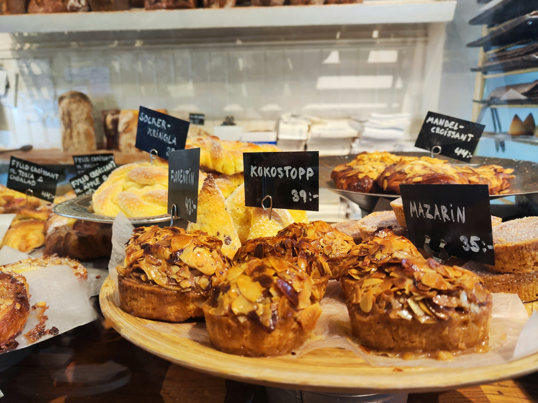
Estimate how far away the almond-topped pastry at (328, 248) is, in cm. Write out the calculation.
Edge pixels: (279, 231), (336, 276)
Physical size ~ 6.3 cm
Apparent size = sqrt((336 - 279)**2 + (276 - 231)**2) = 73 px
Focal length ~ 400 px
Distance from the camera = focal length * physical size / apparent size = 400 * 6.3 / 73 = 34.5 cm
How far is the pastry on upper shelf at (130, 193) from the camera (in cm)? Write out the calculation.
Edge pixels: (92, 195), (167, 195)
Physical size ~ 9.0 cm
Apparent size = 167 - 92 = 75 px
Distance from the camera = focal length * physical size / apparent size = 400 * 9.0 / 75 = 48.0 cm
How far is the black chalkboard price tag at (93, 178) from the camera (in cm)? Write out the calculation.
Edge pixels: (73, 189), (116, 166)
Physical size ~ 7.1 cm
Apparent size = sqrt((116 - 73)**2 + (189 - 166)**2) = 49 px
Distance from the camera = focal length * physical size / apparent size = 400 * 7.1 / 49 = 58.0 cm
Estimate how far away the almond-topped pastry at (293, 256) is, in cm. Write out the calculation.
Edge pixels: (242, 245), (328, 282)
Physical size ~ 7.3 cm
Apparent size = sqrt((328 - 242)**2 + (282 - 245)**2) = 94 px
Distance from the camera = focal length * physical size / apparent size = 400 * 7.3 / 94 = 31.1 cm
